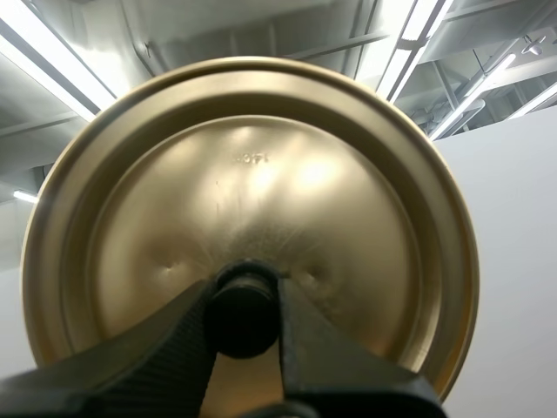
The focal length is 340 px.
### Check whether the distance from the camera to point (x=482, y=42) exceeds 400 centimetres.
nope

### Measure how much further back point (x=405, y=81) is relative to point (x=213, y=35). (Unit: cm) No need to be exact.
73

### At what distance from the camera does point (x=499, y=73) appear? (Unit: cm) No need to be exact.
365

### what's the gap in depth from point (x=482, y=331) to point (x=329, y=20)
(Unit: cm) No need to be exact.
161

